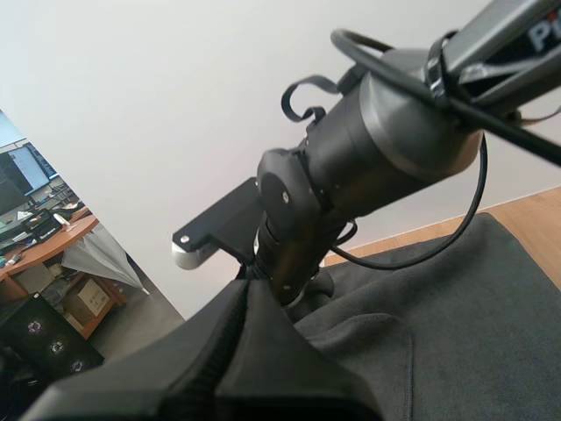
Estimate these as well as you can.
the point at (130, 105) depth from viewpoint ... 48.6 centimetres
camera range to the point at (160, 88) ... 46.8 centimetres
larger camera distance the point at (484, 214) or the point at (316, 237) ... The point at (484, 214)
depth difference (the point at (6, 203) farther than the point at (422, 134)) ... 208.1 centimetres
depth of the point at (403, 392) ... 33.2 centimetres
